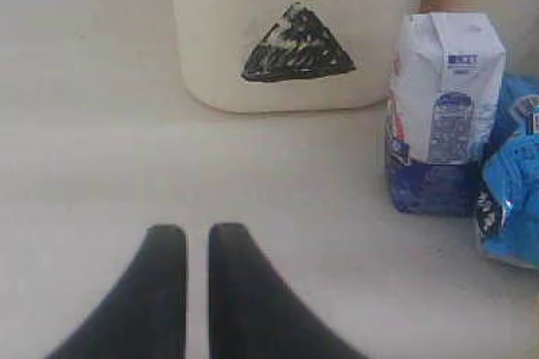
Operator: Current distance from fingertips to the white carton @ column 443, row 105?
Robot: I estimate 25.3 centimeters.
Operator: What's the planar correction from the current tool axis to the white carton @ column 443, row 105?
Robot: Move the gripper 11.5 centimeters right and 4.6 centimeters down.
